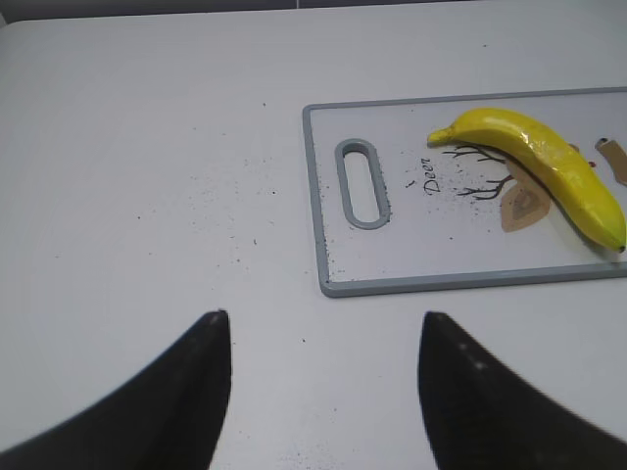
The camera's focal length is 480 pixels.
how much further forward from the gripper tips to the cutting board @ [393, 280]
23.7 cm
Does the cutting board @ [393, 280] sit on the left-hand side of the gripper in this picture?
No
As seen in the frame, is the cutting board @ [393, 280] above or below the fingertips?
Above
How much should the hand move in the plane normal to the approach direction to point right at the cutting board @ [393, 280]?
Right by 5.6 cm; down by 10.5 cm
